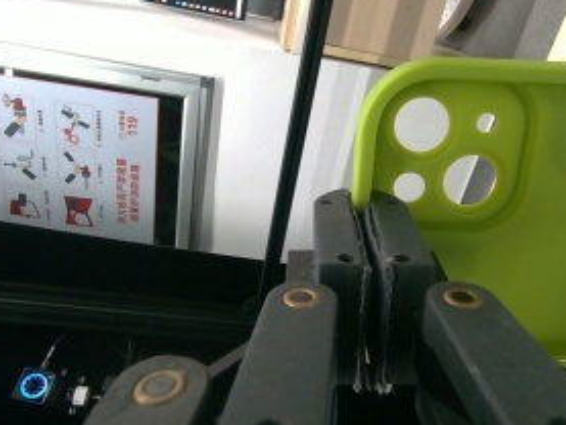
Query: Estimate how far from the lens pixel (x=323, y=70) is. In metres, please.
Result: 1.22 m
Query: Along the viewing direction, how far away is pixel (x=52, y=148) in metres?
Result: 1.28 m
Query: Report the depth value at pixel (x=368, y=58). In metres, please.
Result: 1.22 m
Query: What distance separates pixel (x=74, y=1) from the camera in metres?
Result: 1.19 m
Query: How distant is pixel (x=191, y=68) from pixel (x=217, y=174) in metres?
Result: 0.32 m
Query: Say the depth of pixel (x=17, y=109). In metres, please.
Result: 1.22 m
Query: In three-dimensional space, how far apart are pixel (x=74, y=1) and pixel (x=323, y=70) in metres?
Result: 0.68 m
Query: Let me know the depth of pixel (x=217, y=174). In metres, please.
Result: 1.35 m
